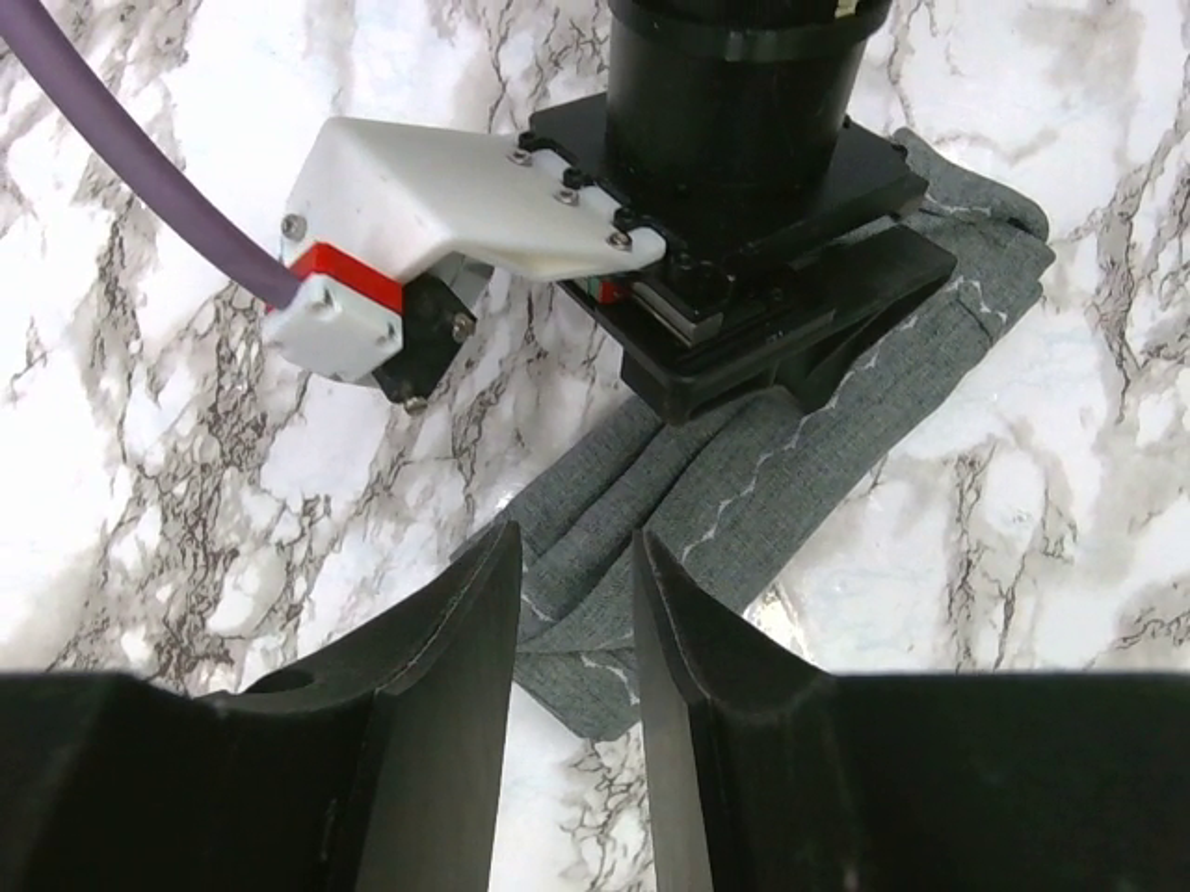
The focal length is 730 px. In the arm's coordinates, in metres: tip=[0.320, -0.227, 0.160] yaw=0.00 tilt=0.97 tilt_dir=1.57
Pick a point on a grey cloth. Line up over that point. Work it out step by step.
Grey cloth: at (733, 487)
Spot straight below the gripper: (584, 538)
Offset right in the picture ≈ 0.055 m
Offset up in the picture ≈ 0.018 m
Picture right, in the arm's axes = (cos(yaw), sin(yaw)) = (cos(0.00), sin(0.00)) = (1.000, 0.000)
Picture up, in the arm's axes = (-sin(yaw), cos(yaw)) = (0.000, 1.000)
Move = offset right × picture right + offset up × picture up = 0.055 × (1.000, 0.000) + 0.018 × (0.000, 1.000) = (0.055, 0.018) m
Target = tip + move = (0.320, -0.227) + (0.055, 0.018) = (0.375, -0.209) m
Length of the move = √(0.055² + 0.018²) = 0.058 m
Lined up already (within 0.02 m)? 0.058 ≥ 0.02, so no
